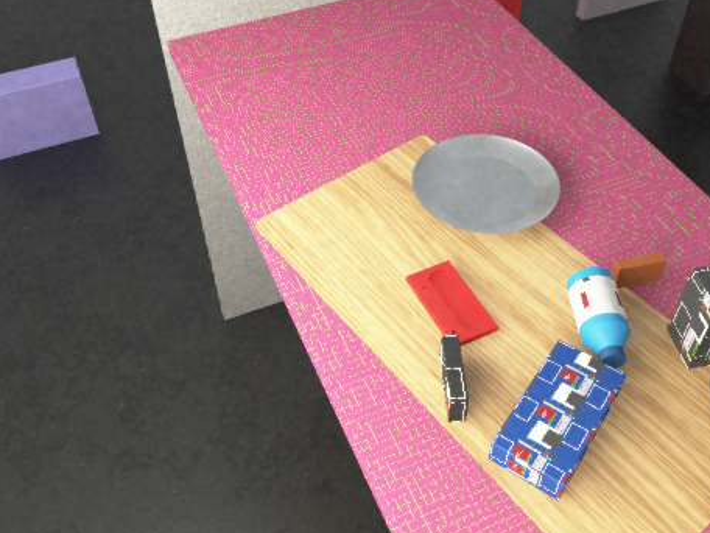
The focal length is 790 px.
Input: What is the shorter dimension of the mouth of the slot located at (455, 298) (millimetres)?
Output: ~33 millimeters
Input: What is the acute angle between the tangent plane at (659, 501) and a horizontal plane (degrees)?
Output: ~0 deg
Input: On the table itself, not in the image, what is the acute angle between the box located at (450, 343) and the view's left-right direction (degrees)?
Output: ~88 deg
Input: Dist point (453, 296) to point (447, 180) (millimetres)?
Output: ~227 millimeters
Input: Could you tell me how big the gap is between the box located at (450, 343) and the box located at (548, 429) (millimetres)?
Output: ~44 millimeters
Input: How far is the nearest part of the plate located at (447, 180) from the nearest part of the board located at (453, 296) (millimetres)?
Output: ~49 millimeters
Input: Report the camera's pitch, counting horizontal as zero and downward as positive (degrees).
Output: ~49 deg
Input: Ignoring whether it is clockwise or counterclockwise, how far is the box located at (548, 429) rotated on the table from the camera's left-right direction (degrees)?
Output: ~54 deg
